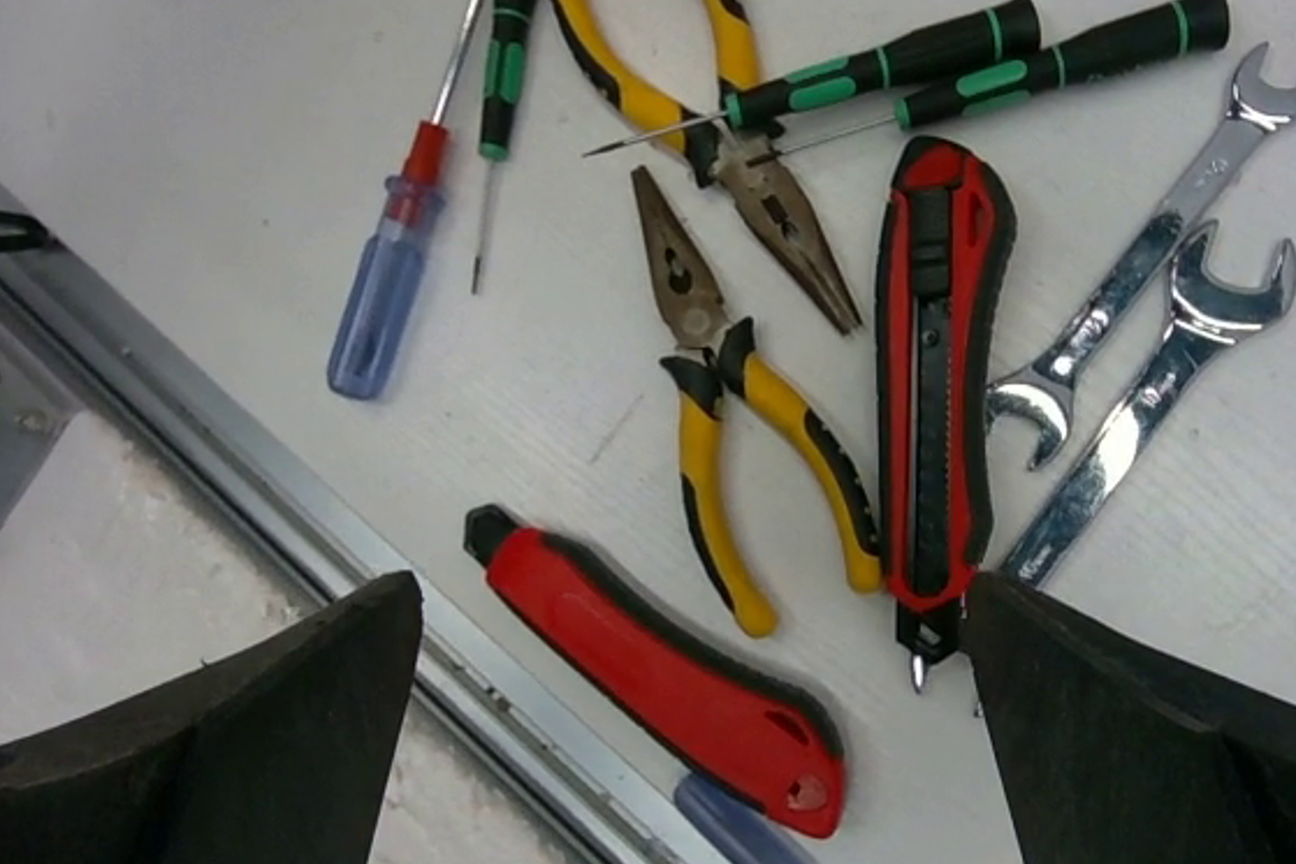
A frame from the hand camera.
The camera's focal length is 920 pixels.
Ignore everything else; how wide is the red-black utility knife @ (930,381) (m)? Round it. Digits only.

0.03

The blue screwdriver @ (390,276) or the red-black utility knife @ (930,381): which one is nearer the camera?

red-black utility knife

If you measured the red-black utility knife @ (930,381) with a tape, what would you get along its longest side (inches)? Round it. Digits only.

6

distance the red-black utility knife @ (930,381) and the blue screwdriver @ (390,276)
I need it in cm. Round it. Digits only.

19

